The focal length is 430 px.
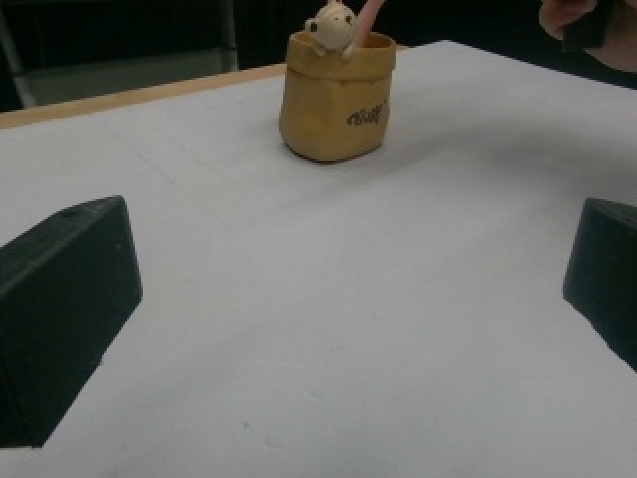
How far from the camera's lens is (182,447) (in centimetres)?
14.4

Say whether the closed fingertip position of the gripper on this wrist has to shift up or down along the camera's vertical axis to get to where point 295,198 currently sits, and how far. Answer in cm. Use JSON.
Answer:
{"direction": "up", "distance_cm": 2.1}

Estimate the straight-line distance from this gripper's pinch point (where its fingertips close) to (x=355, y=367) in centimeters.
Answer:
8.5

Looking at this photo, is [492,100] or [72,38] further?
[72,38]

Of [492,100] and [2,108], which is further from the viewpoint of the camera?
[2,108]

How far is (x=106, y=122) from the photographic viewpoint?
356 millimetres

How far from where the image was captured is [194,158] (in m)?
0.312

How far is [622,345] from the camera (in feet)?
0.237

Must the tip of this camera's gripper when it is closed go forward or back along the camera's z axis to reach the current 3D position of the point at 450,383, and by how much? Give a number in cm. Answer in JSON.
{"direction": "forward", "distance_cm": 5.9}

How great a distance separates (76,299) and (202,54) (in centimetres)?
187.5

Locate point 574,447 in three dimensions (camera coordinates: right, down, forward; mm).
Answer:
(90, 73, 147)

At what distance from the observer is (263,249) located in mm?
231

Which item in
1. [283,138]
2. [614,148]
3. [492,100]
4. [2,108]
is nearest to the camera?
[283,138]

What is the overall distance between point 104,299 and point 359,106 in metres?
0.248

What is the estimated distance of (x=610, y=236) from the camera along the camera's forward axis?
0.074 m

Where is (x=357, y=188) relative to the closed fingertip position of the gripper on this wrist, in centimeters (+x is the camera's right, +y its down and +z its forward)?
(1.8, -2.9, 17.9)

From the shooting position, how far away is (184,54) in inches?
66.87

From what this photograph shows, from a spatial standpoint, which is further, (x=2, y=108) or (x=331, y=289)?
(x=2, y=108)

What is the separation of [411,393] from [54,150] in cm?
29.6

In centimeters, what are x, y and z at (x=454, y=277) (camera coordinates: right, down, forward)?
(6.9, 2.0, 21.8)

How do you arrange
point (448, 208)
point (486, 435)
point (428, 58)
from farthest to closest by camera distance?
1. point (428, 58)
2. point (448, 208)
3. point (486, 435)

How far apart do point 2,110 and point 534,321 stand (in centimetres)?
167.2

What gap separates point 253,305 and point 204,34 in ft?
5.823

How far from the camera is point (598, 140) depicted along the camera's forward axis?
0.376 meters

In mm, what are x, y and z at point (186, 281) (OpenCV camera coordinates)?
(-63, 21, 209)

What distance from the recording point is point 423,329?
0.189 m

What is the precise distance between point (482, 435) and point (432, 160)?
22.1 centimetres
